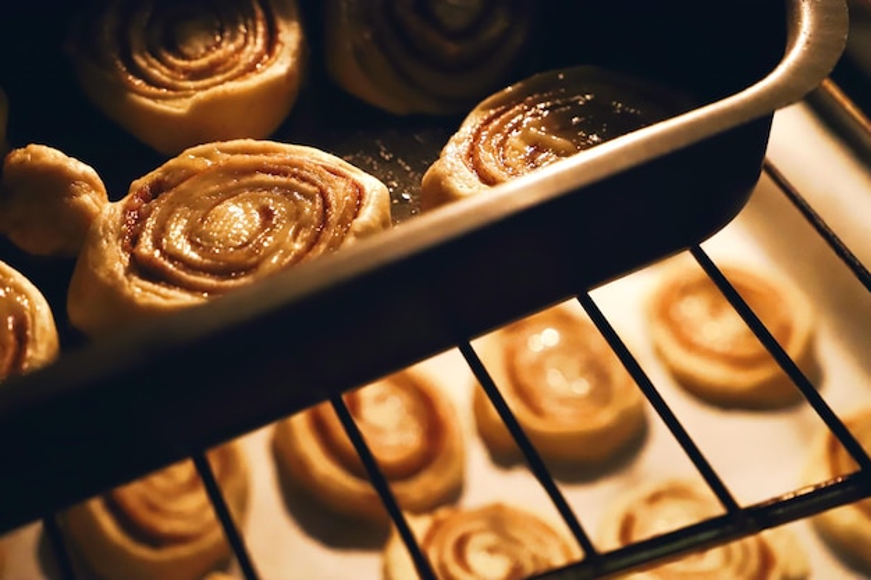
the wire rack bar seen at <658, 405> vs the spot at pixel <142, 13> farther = spot at pixel <142, 13>
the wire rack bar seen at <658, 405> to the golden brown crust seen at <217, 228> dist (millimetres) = 140
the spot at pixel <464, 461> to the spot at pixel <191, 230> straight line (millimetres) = 109
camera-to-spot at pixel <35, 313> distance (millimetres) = 405
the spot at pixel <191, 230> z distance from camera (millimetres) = 419
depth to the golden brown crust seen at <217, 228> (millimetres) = 419
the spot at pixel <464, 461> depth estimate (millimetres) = 443
